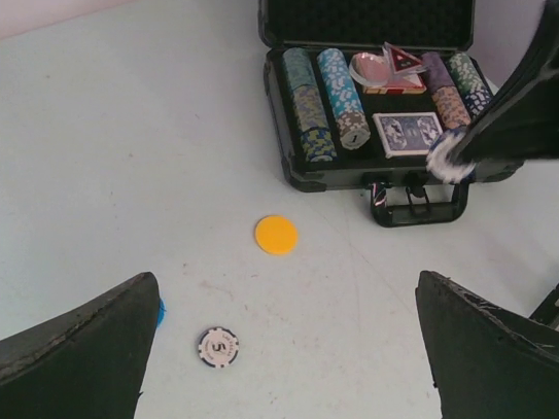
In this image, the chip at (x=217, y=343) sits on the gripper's left.
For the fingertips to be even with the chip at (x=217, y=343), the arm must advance 11.4cm.
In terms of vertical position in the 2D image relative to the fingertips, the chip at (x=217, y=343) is further down.
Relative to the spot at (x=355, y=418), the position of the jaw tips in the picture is higher.
